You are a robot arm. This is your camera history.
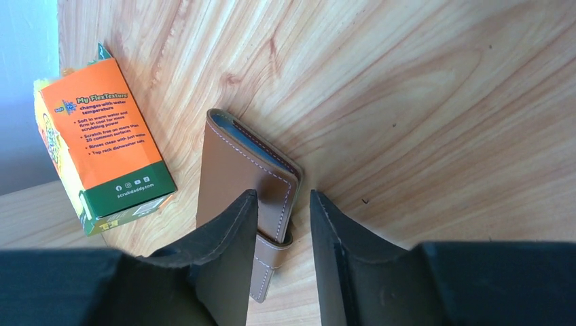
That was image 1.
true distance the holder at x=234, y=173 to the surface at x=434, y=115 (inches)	4.1
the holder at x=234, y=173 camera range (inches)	6.5
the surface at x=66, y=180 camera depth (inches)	9.9
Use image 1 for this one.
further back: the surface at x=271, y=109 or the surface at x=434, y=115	surface at x=271, y=109
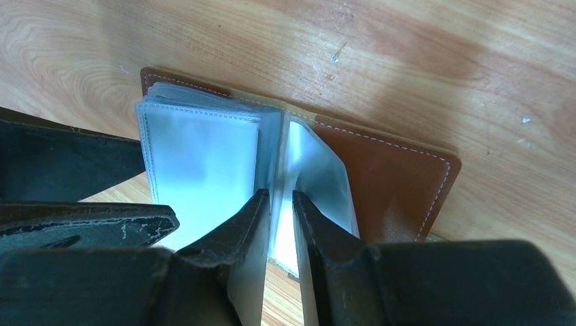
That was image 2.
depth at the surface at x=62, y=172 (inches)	5.3
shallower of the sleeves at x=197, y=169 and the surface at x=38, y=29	sleeves at x=197, y=169
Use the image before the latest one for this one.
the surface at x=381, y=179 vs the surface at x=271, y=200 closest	surface at x=381, y=179
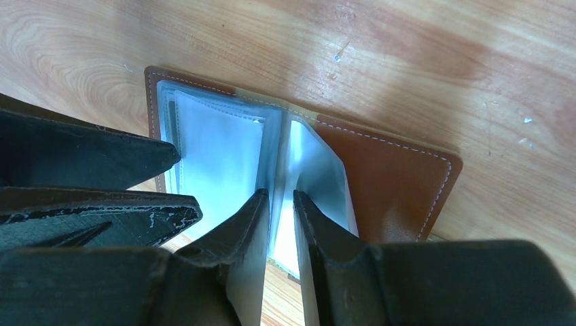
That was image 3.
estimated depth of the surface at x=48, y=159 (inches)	4.9
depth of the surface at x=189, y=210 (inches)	4.8
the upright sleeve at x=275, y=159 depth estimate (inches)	5.5
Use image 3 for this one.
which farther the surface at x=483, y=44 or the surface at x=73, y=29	surface at x=73, y=29
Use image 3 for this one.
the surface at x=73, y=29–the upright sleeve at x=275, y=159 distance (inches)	6.1
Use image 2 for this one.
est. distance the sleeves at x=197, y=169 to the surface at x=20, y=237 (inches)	2.7
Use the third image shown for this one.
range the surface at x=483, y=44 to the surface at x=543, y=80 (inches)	0.8
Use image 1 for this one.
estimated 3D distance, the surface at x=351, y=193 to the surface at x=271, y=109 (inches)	2.4
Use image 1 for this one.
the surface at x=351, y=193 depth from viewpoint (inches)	5.4
